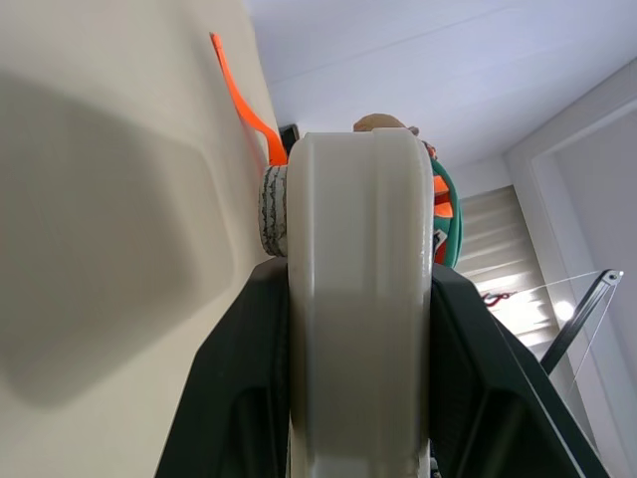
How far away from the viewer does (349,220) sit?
69mm

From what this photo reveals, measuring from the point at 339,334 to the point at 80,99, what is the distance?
125 millimetres

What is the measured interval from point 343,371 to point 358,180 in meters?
0.034

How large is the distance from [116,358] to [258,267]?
7.2cm

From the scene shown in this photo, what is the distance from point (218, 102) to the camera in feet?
0.957

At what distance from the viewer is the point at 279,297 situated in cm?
6.9

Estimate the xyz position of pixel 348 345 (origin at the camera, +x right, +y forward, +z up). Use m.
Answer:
(0.005, 0.068, -0.018)

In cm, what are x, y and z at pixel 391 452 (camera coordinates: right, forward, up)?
(1.3, 6.9, -3.8)

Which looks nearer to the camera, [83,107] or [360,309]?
[360,309]

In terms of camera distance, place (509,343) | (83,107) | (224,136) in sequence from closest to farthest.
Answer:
(509,343), (83,107), (224,136)

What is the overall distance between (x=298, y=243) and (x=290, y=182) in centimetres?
1.1

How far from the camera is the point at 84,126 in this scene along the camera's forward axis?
0.132 metres

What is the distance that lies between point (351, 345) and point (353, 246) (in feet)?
0.056

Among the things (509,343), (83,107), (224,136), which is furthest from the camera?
(224,136)

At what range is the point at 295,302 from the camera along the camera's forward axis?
0.229 feet

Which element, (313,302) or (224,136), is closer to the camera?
(313,302)

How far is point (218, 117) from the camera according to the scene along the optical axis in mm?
284

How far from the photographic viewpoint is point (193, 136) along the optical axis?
0.224 meters

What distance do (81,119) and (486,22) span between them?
3.314ft

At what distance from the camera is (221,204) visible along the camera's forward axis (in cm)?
24.9

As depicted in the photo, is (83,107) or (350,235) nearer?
(350,235)

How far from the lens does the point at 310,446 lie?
70 mm

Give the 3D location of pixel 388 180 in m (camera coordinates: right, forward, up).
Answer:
(0.012, 0.070, 0.011)
